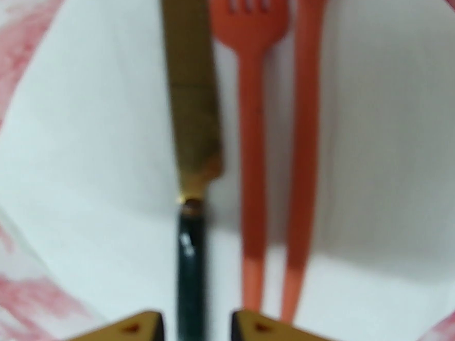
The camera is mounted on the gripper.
To slip past the orange handle at (x=311, y=10) without contact, should the gripper travel along the left or right part of the frame? -> Left.
If the orange handle at (x=311, y=10) tows the knife at (x=187, y=28) behind it, which way is the pair heading in the image, right or left? -> Right.
